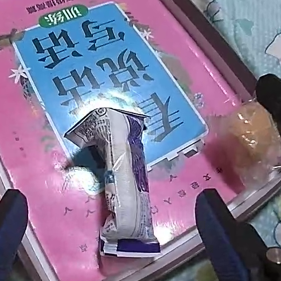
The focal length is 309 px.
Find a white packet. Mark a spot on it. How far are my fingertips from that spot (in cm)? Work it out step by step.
Where the fingertips would meet: pixel (113, 194), depth ~ 13.1 cm
White packet: pixel (124, 179), depth ~ 18.5 cm
Forward = object depth - fingertip depth = 18.5 - 13.1 = 5.4 cm
Right of the fingertips ~ 0.6 cm
Down from the fingertips ~ 0.5 cm
Total distance = sqrt(forward**2 + right**2 + down**2) = sqrt(5.4**2 + 0.6**2 + 0.5**2) = 5.5 cm
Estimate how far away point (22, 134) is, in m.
0.233
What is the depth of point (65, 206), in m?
0.211
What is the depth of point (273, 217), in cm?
22.3
